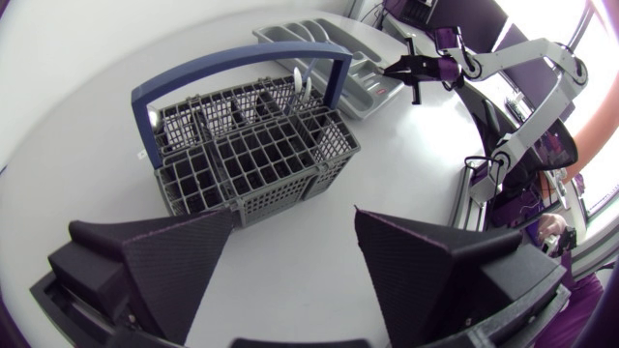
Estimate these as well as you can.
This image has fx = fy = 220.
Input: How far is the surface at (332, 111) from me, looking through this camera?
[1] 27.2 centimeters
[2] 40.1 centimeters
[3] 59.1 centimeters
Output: [1]
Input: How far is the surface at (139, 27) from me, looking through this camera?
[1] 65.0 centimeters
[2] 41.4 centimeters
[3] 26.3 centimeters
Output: [2]
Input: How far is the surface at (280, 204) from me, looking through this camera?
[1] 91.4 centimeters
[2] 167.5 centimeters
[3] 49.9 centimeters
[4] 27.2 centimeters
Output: [4]
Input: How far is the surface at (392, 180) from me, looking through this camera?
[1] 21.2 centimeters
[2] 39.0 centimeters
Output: [2]
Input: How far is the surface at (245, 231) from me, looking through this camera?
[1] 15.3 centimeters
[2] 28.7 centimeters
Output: [2]
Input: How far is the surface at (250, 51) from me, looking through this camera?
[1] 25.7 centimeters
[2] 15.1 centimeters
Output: [2]
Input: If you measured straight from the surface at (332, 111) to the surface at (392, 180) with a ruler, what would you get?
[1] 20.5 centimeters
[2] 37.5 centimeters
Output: [1]
